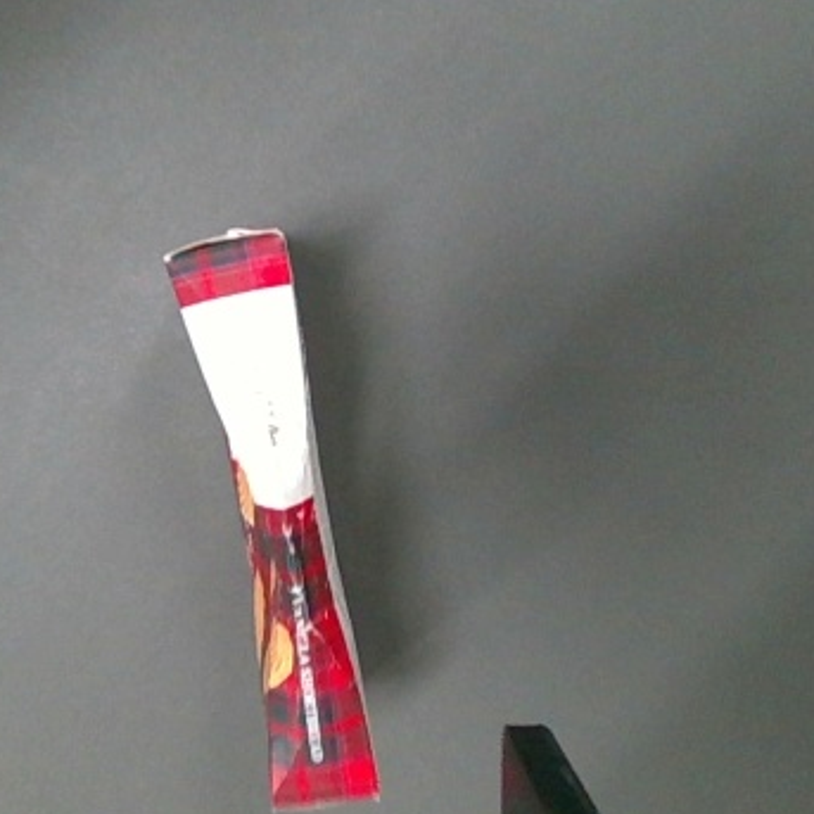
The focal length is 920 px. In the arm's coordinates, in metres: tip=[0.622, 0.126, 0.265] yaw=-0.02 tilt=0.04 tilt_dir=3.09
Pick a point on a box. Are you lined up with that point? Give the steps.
Box: pixel (283, 599)
Where the gripper would land: (273, 524)
Offset right in the picture ≈ 0.004 m
Offset up in the picture ≈ -0.028 m
Picture right, in the arm's axes = (cos(yaw), sin(yaw)) = (cos(-0.02), sin(-0.02)) = (1.000, -0.020)
Picture up, in the arm's axes = (-sin(yaw), cos(yaw)) = (0.020, 1.000)
Move = offset right × picture right + offset up × picture up = 0.004 × (1.000, -0.020) + (-0.028) × (0.020, 1.000) = (0.003, -0.028) m
Goal = tip + move = (0.622, 0.126) + (0.003, -0.028) = (0.625, 0.098) m
Distance to move = √(0.003² + (-0.028)²) = 0.028 m
Lined up (within 0.02 m)? 0.028 ≥ 0.02, so no
